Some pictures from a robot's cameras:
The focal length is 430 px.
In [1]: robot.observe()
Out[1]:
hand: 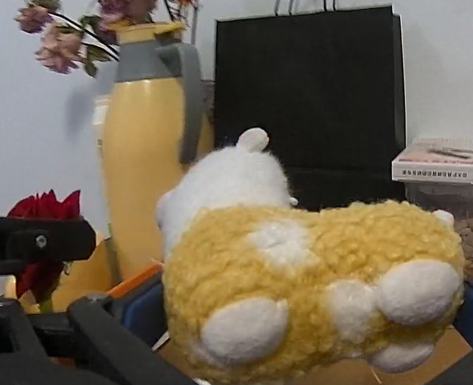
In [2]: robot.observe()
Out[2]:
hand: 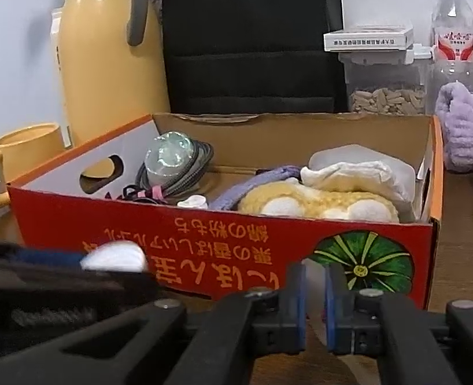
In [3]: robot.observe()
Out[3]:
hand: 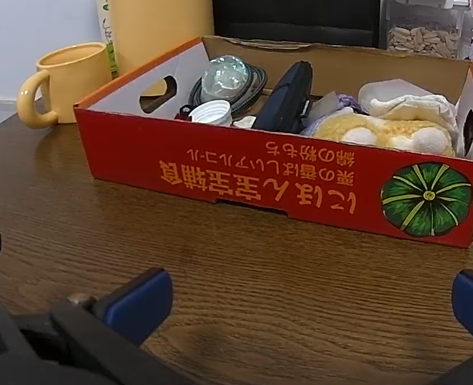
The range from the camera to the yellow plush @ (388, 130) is 10.9 inches.
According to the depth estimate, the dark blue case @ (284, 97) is 13.1 inches from the camera.
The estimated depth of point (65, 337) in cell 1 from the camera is 3.4 inches.
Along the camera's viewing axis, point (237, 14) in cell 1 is 25.4 inches out.
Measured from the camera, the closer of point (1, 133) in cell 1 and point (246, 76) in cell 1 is point (246, 76) in cell 1.
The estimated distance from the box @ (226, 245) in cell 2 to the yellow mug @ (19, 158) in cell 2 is 13.4 inches.
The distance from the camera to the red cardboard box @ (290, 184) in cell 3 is 11.4 inches.
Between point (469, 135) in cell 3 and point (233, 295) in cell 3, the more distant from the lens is point (469, 135) in cell 3.
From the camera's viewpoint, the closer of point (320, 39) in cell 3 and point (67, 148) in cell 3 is point (67, 148) in cell 3.
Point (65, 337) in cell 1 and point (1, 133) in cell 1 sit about 45.1 inches from each other.
